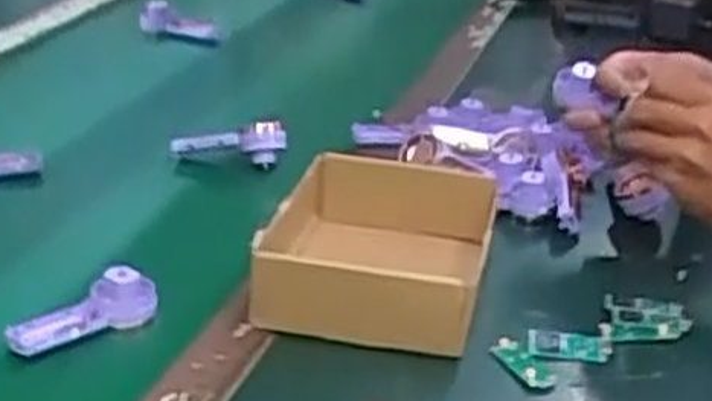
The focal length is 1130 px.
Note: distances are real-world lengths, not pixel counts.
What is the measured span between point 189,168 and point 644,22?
0.715m

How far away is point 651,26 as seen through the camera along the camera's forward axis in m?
1.404

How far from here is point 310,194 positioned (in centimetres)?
79.8

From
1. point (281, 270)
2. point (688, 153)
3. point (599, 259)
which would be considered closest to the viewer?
point (281, 270)

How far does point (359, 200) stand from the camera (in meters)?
0.797

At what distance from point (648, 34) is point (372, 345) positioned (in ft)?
2.794

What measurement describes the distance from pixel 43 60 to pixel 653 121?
0.643 meters

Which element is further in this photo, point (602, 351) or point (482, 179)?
point (482, 179)

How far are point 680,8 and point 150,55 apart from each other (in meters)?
0.646

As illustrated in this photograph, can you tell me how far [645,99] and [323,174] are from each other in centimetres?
23.0

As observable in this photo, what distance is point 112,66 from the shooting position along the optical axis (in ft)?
3.964

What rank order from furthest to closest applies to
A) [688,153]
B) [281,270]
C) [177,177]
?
[177,177] > [688,153] > [281,270]

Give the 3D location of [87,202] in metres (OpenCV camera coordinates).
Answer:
(-0.208, 0.002, 0.918)

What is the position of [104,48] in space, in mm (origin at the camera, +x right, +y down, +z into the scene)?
(-252, -153, 1189)

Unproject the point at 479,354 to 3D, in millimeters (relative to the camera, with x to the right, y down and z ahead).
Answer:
(76, 95, 691)

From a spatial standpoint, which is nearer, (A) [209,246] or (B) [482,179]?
(B) [482,179]

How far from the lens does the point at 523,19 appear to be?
1378 millimetres

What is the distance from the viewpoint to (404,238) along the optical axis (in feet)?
2.678

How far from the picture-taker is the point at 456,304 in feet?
2.190

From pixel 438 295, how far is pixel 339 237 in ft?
0.554

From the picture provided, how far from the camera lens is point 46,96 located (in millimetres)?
1157

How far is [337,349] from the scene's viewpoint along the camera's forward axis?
69.0cm

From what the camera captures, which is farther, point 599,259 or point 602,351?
point 599,259
